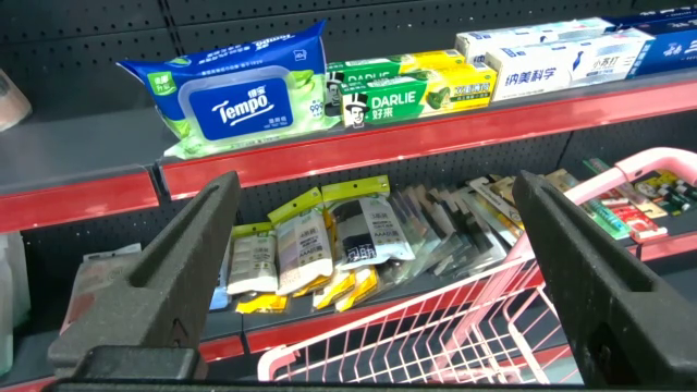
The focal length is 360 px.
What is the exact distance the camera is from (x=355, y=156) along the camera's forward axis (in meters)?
0.452

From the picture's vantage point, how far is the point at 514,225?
0.835 meters

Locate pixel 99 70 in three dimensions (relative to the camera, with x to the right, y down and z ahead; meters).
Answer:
(-0.402, -0.203, 0.574)

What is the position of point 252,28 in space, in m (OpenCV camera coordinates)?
(-0.160, -0.279, 0.597)

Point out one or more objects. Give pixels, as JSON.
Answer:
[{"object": "pink wire cart", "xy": [643, 170]}]

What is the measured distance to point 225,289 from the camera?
705mm

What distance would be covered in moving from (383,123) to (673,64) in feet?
1.469

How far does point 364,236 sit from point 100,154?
470 mm

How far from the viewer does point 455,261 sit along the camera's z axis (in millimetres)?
810

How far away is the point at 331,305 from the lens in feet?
2.480

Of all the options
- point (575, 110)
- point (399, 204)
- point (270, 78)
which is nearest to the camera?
point (270, 78)

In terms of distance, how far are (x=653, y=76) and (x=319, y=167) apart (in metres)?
0.499

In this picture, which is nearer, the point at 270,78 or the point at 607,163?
the point at 270,78

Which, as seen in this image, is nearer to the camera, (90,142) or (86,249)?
(90,142)

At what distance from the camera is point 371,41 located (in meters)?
0.648

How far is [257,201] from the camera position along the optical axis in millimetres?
834

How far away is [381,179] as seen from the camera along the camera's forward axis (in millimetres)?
845

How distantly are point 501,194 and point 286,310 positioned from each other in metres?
0.581
